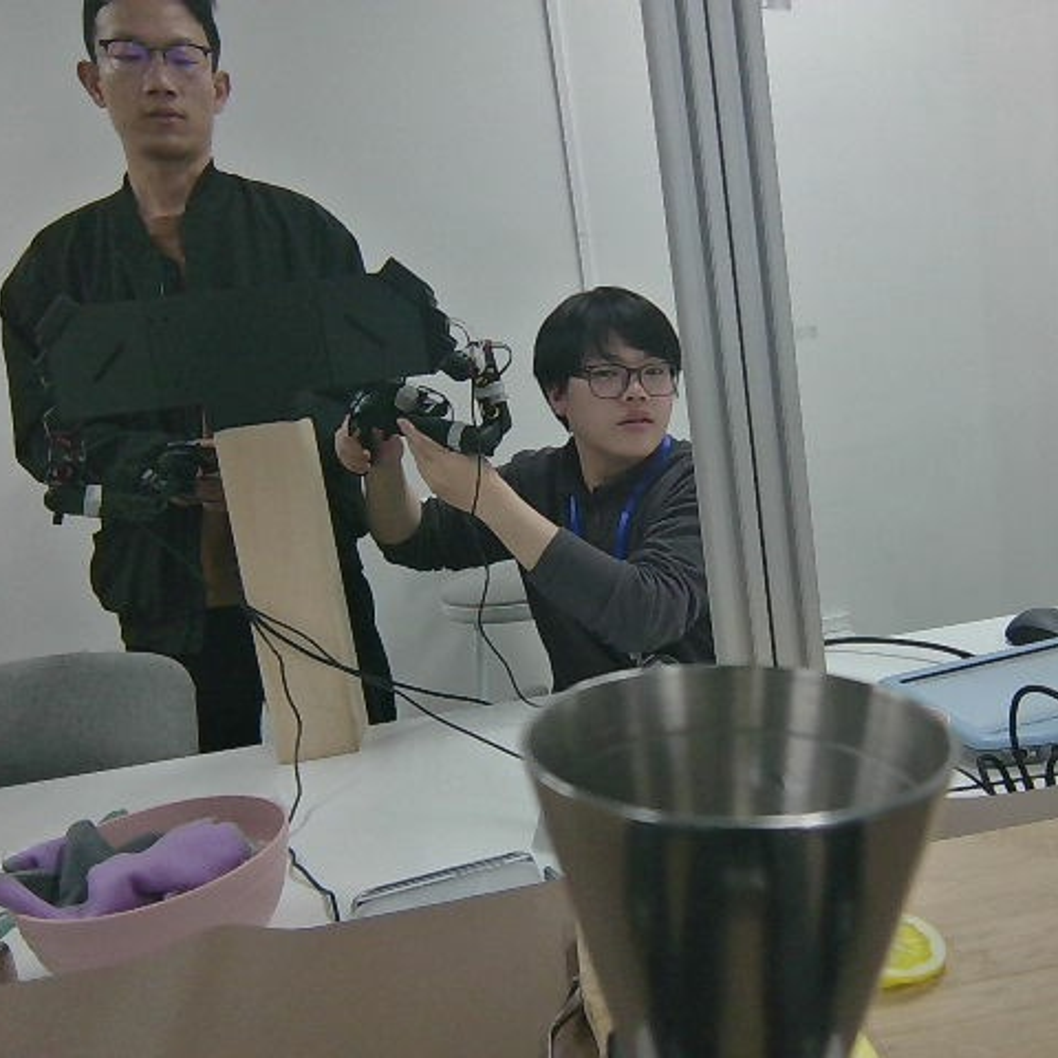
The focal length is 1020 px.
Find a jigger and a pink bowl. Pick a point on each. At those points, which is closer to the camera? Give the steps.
Jigger: at (799, 865), depth: about 9.3 cm
Pink bowl: at (239, 898), depth: about 72.6 cm
Compare the depths: 9.3 < 72.6
Closer: jigger
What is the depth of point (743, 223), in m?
0.564
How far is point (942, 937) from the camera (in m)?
0.497
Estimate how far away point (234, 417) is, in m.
1.134
